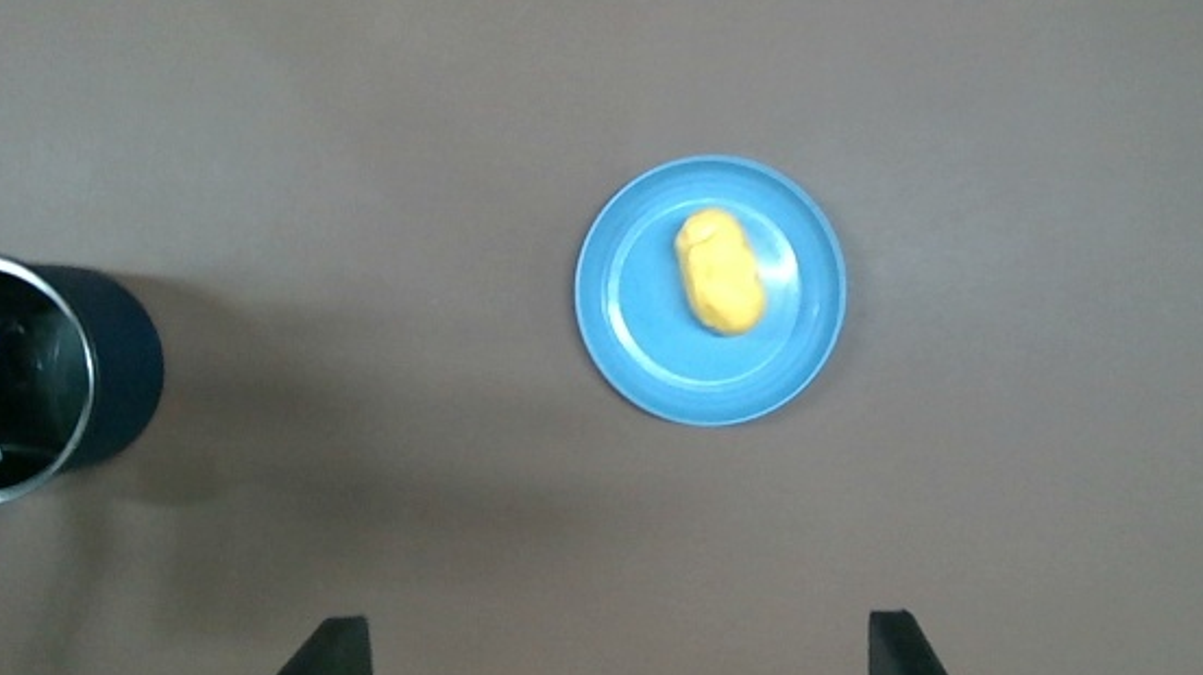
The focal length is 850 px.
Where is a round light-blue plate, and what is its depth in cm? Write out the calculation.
Location: (678, 371)
Edges: (576, 291), (846, 291)
Apparent size = 846 - 576 = 270 px
Physical size ~ 19.8 cm
Distance from the camera = focal length * physical size / apparent size = 850 * 19.8 / 270 = 62.3 cm
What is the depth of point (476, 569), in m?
0.647
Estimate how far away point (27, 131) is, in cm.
65.1
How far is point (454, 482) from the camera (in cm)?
64.7
